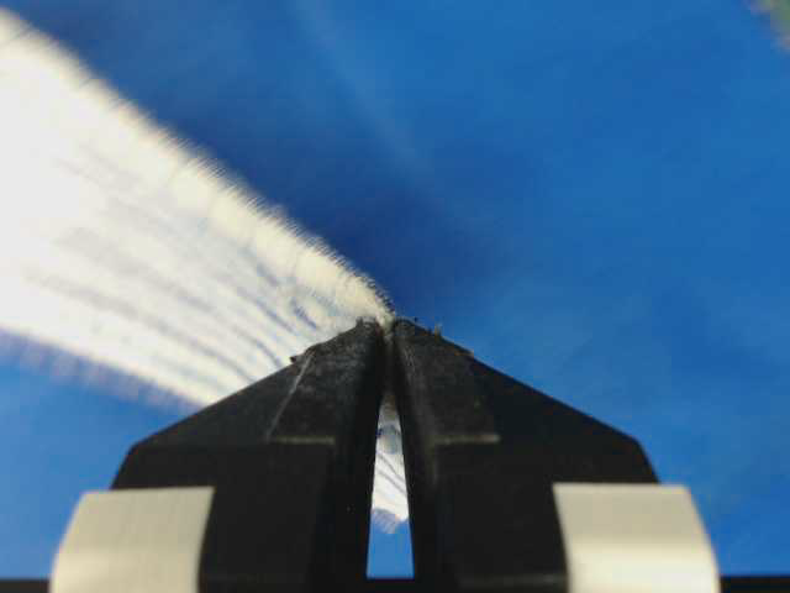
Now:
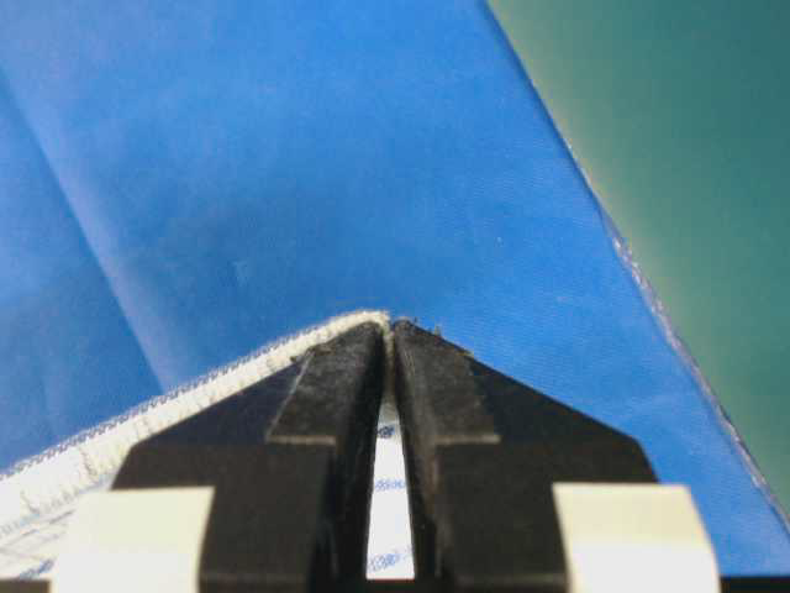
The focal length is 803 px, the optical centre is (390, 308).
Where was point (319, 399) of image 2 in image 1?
on the gripper
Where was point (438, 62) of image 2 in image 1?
out of view
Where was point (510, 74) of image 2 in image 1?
out of view
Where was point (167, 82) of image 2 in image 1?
out of view
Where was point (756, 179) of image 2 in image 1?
out of view
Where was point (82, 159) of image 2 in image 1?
out of view
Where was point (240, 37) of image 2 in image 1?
out of view
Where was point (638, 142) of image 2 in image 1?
out of view
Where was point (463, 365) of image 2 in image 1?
on the gripper
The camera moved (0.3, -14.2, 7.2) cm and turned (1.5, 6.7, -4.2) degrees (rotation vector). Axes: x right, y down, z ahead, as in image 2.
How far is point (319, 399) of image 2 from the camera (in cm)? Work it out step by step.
Match in image 1: it moves with the camera, so can't triangulate
Depth by eye ≈ 10.4 cm
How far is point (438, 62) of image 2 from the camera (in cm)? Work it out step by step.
Match in image 1: out of view, so can't triangulate
Depth by eye ≈ 31.1 cm
